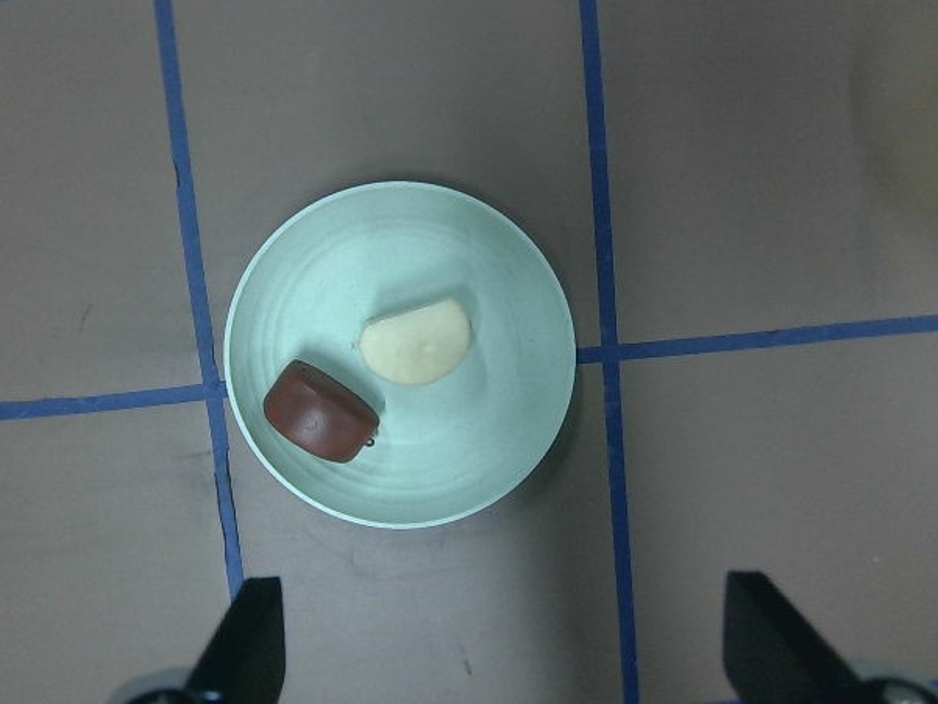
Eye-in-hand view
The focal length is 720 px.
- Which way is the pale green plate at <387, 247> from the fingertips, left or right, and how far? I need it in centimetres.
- From here, 4.5 cm left.
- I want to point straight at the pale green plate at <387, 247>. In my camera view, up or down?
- Shift up, then it points at the pale green plate at <387, 247>.
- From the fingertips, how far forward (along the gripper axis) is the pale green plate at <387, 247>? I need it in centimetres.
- 27.5 cm in the pointing direction.
